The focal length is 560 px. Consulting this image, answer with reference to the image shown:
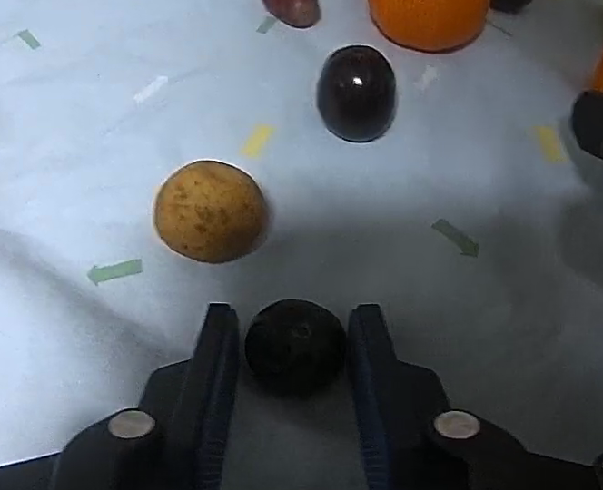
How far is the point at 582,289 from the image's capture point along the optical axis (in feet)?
0.450

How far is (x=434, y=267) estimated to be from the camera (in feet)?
0.465

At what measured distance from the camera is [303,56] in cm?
19.1

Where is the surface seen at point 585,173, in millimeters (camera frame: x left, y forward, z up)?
(-91, 162, 21)

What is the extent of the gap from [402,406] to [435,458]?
1.3cm

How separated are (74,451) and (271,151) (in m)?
0.111

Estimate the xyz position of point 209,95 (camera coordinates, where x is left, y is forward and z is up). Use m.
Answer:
(0.031, 0.178, 0.049)

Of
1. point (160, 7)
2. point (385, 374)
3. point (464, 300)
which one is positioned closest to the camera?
point (385, 374)

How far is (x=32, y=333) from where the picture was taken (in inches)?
4.85

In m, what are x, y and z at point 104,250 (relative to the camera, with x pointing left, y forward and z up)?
(0.052, 0.143, -0.002)

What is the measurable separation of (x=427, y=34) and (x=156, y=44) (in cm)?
10.0

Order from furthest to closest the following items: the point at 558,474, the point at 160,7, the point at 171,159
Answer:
the point at 160,7, the point at 171,159, the point at 558,474

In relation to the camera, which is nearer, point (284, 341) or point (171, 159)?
point (284, 341)

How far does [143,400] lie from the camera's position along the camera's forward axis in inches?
3.70

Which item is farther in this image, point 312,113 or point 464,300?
point 312,113

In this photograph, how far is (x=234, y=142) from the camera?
16.6 cm

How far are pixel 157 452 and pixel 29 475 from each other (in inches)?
0.83

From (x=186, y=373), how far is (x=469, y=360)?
0.067m

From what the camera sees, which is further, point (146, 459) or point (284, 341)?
point (284, 341)

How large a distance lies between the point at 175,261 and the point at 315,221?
39mm

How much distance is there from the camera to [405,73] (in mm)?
187

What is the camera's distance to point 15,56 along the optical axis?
0.189m

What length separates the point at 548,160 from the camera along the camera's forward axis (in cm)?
16.5
